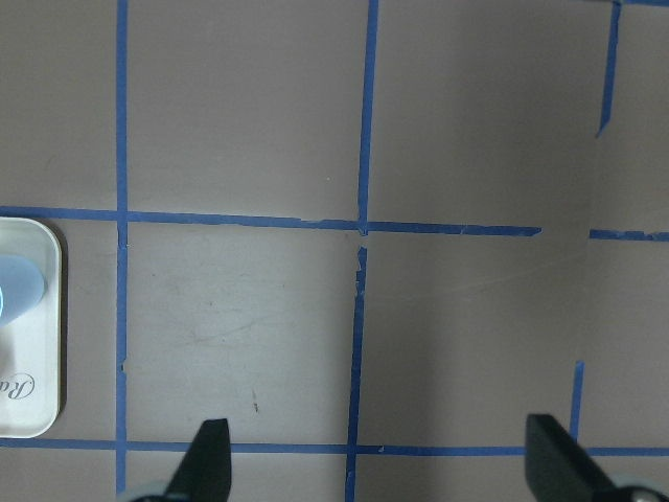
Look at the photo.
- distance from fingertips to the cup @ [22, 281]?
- About 43 centimeters straight-line.
